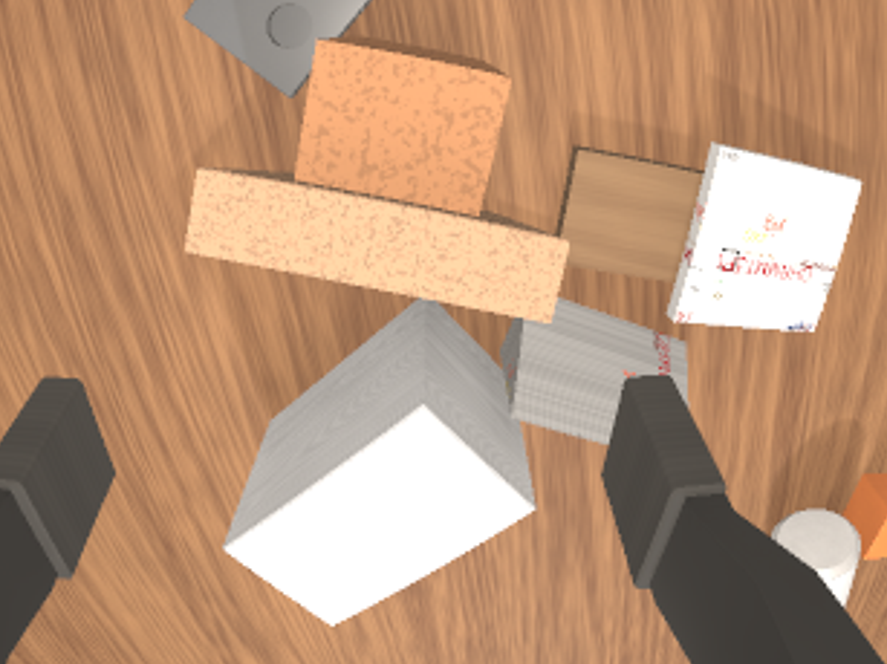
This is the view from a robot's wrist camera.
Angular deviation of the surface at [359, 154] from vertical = 90°
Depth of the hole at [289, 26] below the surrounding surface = 0.5 centimetres
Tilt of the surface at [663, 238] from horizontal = 0°
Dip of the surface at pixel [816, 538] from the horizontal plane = 90°
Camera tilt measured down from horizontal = 64°
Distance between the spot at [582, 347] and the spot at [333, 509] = 11.7 centimetres
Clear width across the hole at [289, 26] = 1.7 centimetres
